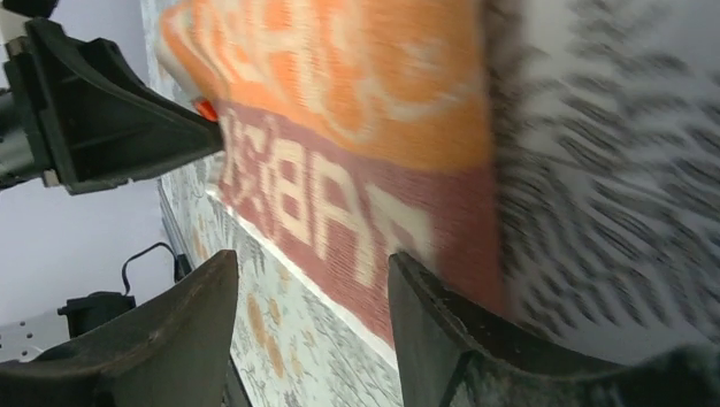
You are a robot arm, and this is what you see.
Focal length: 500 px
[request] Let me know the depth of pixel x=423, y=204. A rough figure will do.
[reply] 146 millimetres
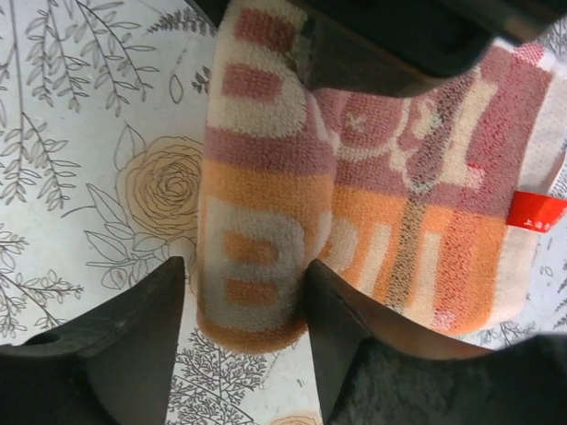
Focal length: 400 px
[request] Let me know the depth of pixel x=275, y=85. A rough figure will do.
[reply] 107 millimetres
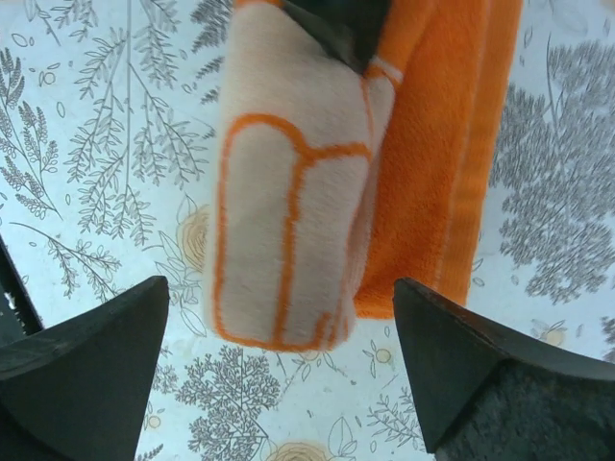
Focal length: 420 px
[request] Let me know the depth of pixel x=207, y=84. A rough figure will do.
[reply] 211 millimetres
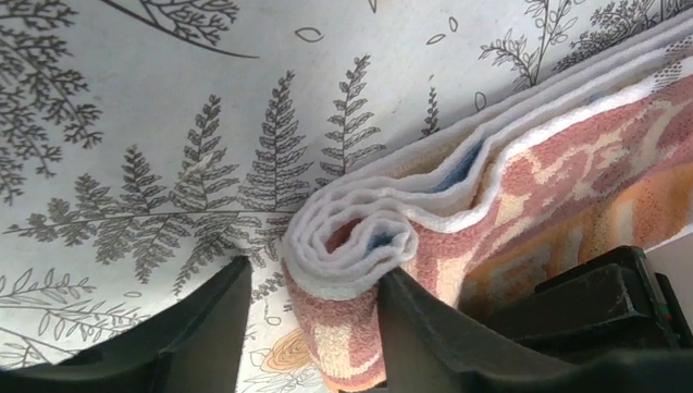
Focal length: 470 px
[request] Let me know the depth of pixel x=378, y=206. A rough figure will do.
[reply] 135 millimetres
